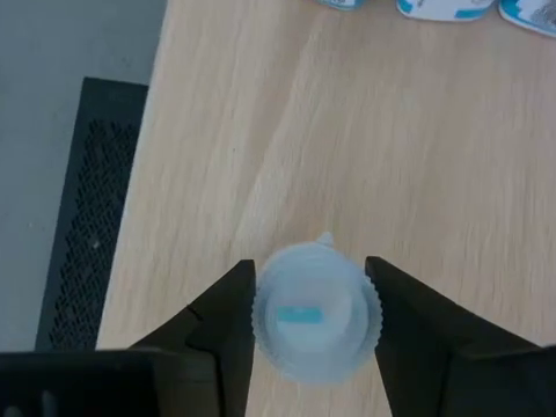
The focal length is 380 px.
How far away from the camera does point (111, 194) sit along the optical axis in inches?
23.34

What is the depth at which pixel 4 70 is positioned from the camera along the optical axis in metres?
1.185

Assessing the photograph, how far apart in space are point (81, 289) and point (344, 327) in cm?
60.7

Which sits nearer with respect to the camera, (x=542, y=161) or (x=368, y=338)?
(x=368, y=338)

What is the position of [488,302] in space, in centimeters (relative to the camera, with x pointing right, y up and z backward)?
(8.2, -3.7, -14.6)

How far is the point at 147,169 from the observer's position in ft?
0.525

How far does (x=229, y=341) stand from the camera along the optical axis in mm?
68

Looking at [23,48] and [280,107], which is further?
[23,48]

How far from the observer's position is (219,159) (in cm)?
15.8

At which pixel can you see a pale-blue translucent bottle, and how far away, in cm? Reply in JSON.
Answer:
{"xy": [316, 315], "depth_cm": 9.1}

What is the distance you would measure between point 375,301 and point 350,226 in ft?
0.208

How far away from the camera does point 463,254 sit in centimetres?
14.7

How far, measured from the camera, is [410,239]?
0.150 metres

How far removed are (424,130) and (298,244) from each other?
0.068m

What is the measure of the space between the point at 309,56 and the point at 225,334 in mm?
127

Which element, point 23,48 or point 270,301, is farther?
point 23,48

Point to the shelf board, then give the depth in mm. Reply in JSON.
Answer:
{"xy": [385, 162], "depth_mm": 152}

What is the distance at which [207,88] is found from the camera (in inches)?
6.29

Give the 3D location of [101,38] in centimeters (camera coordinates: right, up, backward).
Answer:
(-55.1, 52.9, -116.0)
